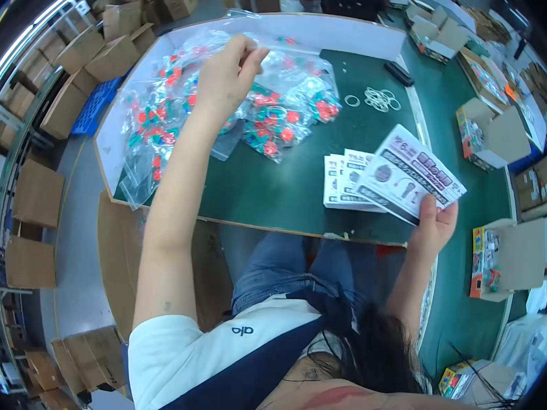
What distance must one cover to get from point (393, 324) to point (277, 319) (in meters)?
0.202

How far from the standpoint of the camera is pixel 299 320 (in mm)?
244

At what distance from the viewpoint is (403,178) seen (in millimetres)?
203

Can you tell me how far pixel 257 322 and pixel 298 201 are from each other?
0.253 metres

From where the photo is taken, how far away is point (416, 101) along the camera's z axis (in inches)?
17.45

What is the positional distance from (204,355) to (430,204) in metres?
0.303

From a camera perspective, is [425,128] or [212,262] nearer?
[425,128]

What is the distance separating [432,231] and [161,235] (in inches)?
13.48

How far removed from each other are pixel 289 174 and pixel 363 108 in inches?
10.23

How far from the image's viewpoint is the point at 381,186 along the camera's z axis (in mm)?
215

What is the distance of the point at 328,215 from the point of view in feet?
1.298

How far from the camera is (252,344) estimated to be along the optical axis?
19.8 cm

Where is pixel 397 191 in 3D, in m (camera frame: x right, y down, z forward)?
(0.144, -0.015, 0.213)

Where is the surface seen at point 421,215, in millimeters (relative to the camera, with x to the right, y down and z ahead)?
(186, 13, 215)

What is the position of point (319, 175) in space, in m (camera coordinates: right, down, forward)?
(0.094, -0.061, 0.422)

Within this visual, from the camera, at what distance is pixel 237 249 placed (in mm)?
1096

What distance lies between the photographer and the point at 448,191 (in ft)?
0.602

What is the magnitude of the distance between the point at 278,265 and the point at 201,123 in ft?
1.438

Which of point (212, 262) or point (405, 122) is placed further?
point (212, 262)

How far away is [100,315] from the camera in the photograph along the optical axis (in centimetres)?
105.7
